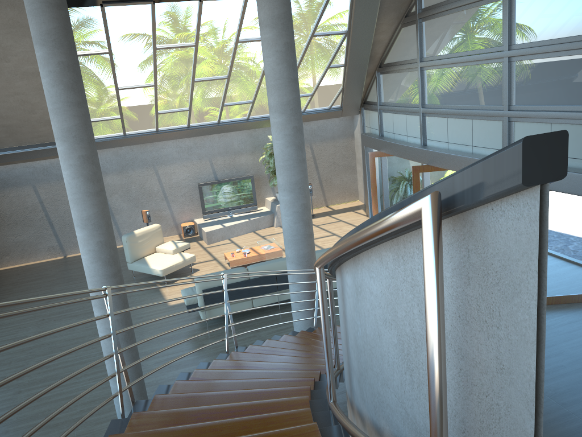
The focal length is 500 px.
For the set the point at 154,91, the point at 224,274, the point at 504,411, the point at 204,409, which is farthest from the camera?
the point at 154,91

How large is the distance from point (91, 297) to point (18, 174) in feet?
38.2

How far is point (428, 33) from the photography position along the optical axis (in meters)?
9.51

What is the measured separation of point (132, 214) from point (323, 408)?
39.4 ft

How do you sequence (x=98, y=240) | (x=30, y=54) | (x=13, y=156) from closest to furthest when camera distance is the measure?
(x=98, y=240), (x=30, y=54), (x=13, y=156)

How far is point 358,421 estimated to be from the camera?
236 centimetres

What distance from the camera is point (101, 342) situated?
225 inches

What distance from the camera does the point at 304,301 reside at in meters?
6.03

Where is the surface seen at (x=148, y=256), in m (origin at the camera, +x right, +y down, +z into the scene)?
(-3.17, 0.84, 11.18)

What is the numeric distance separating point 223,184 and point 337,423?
39.2 feet

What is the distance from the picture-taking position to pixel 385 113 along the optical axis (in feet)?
40.0

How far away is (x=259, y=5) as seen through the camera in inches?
218

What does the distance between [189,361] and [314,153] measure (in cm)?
890

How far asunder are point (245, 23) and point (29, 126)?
206 inches

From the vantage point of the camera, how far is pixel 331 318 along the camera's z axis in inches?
140

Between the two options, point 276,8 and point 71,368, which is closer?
point 276,8

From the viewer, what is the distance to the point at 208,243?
12985mm

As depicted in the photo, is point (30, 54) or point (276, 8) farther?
point (30, 54)

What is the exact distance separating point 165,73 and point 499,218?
9.86m

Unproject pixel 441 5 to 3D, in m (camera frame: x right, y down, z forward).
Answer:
(2.66, -3.76, 8.91)

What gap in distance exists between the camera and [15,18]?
760 centimetres

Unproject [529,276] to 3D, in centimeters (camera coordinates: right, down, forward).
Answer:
(46, 11, 97)

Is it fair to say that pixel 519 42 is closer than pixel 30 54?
Yes
